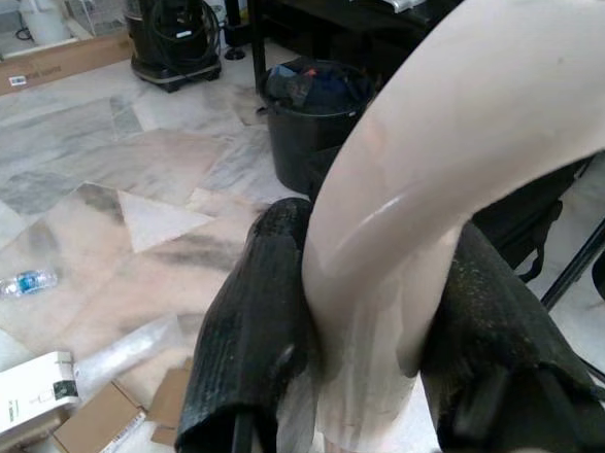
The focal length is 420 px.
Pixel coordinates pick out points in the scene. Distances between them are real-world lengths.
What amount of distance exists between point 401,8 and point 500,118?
0.918 metres

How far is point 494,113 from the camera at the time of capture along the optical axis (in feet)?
0.215

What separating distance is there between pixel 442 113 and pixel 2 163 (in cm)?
152.5

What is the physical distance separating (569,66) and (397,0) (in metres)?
0.913

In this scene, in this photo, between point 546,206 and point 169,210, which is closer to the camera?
point 546,206

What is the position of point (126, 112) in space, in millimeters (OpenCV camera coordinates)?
(-614, -397, 1461)

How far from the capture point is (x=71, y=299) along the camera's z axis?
929mm

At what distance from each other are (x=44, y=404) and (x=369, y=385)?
2.840 feet

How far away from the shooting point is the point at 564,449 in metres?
0.076

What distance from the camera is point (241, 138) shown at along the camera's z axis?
4.421 ft

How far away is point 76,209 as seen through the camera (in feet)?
3.689

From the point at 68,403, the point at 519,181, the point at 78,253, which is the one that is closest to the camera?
the point at 519,181

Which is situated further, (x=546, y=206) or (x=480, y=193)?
(x=546, y=206)

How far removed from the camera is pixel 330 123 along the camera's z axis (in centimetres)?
95.2

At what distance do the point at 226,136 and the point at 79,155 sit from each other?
448mm

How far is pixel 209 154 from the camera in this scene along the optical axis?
1289 mm

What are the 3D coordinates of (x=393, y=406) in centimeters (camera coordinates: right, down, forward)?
(1.9, 3.9, 8.9)

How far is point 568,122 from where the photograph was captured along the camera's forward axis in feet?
0.204

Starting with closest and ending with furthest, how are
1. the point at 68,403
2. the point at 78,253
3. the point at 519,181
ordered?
the point at 519,181
the point at 68,403
the point at 78,253

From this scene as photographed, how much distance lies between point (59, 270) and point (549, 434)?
1.098m

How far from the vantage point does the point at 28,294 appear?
942 millimetres

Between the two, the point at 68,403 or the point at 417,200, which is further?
the point at 68,403

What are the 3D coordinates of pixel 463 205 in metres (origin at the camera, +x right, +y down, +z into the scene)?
(0.030, -0.004, 0.077)
